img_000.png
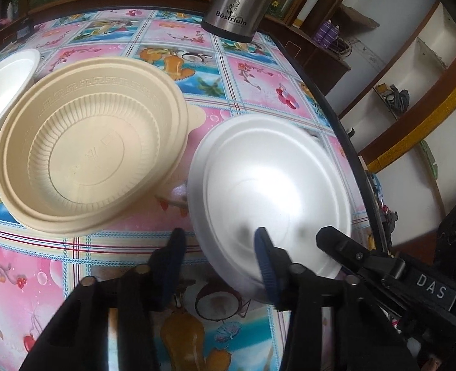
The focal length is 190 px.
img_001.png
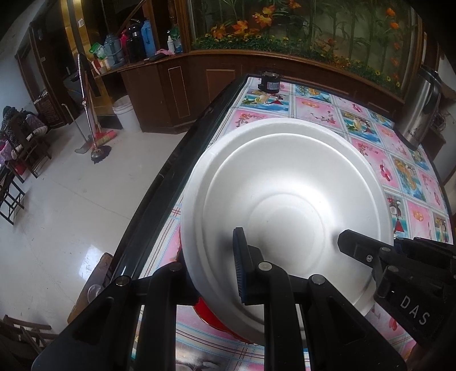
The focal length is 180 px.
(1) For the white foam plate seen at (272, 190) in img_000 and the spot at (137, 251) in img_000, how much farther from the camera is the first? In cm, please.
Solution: My estimate is 5.1 cm.
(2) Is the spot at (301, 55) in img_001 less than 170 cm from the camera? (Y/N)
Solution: Y
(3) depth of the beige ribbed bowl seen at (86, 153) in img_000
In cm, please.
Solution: Roughly 12.0 cm.
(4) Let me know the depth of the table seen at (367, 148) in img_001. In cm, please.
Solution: Around 29.6 cm.
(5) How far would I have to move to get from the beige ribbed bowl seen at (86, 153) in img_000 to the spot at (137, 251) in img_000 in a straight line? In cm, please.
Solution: Straight line: 8.8 cm.
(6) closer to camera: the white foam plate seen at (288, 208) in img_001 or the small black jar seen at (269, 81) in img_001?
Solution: the white foam plate
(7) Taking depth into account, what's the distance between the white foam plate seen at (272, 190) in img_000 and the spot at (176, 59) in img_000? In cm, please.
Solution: Close to 21.4 cm.
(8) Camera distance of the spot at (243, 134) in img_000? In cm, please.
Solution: Its depth is about 13.3 cm.
